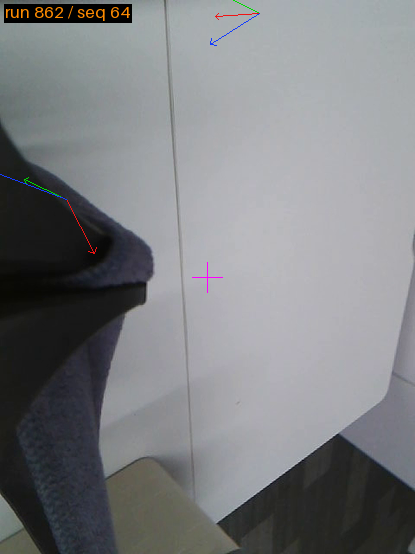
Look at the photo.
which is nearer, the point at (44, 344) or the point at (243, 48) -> the point at (44, 344)
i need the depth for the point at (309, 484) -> 2662 mm
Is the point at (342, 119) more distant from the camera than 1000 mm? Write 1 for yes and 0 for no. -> 0
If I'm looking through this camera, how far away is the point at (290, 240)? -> 677 mm
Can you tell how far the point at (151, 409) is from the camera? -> 613 mm
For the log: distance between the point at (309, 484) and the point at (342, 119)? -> 2545 mm
